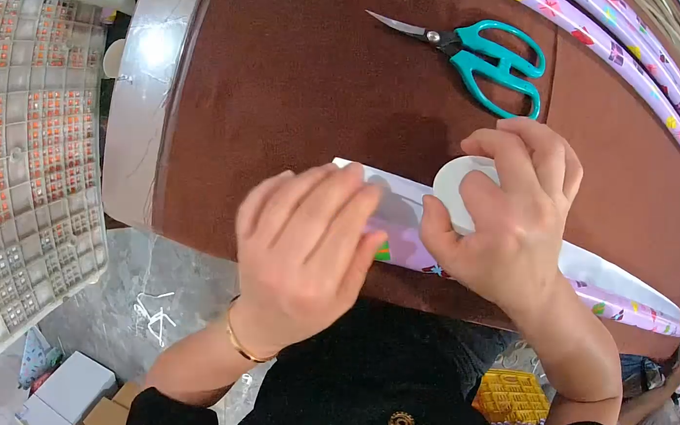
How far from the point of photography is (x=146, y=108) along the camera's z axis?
8.39 inches

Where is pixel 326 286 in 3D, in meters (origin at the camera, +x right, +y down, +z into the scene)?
(-0.007, 0.041, 0.164)

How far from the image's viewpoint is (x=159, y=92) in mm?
210

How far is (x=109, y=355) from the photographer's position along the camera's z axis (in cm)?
127.9

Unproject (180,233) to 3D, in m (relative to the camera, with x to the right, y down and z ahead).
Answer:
(-0.142, 0.017, 0.240)

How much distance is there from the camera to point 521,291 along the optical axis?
0.163 m

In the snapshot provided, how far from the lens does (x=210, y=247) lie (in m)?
0.240

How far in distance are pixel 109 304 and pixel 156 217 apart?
1.507 meters

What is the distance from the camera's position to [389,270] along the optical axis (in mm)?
280

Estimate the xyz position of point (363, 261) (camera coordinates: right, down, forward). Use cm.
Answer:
(1.4, 2.9, 17.9)

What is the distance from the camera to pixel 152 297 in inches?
45.49

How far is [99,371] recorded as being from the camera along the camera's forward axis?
122.5cm

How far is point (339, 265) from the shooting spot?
0.546 ft
